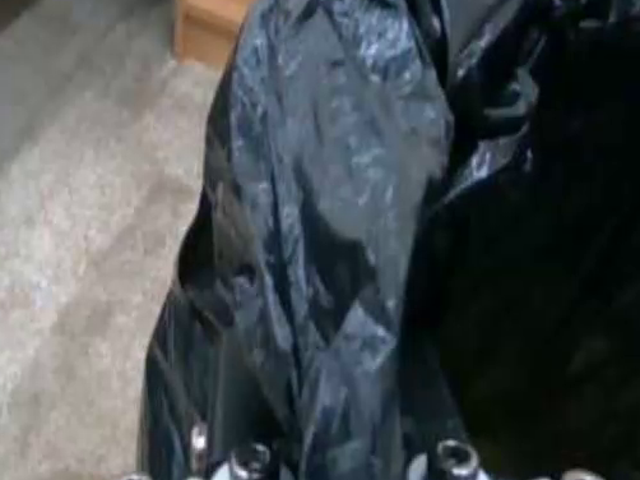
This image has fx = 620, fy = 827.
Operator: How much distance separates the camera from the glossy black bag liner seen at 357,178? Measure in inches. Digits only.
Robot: 4.5
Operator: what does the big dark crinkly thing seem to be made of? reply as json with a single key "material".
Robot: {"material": "plastic"}
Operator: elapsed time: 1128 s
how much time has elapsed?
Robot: 1128 s
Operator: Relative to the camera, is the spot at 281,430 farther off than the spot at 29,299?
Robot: nope
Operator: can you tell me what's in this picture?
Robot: a shiny, crinkled black plastic bag fills most of the view, with beige carpet on the left, a bit of wooden furniture at the top and some metal gripper parts along the bottom edge.
